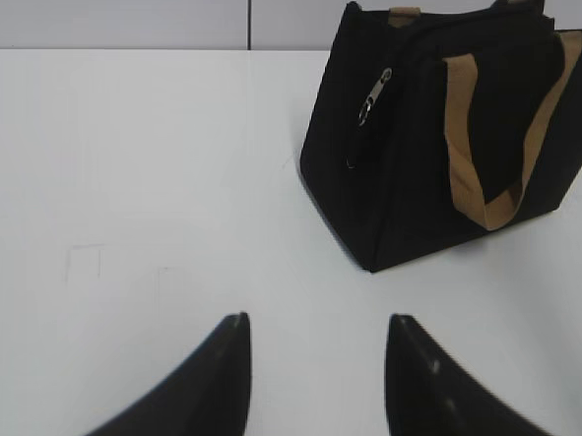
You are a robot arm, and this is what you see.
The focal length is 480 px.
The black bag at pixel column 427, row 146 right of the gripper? Yes
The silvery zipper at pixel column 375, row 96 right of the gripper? Yes
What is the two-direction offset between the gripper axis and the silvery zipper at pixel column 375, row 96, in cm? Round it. Right 4 centimetres / up 3 centimetres
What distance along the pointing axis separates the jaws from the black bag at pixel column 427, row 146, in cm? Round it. 23 centimetres
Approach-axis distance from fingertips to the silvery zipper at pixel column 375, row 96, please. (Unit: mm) 254 millimetres
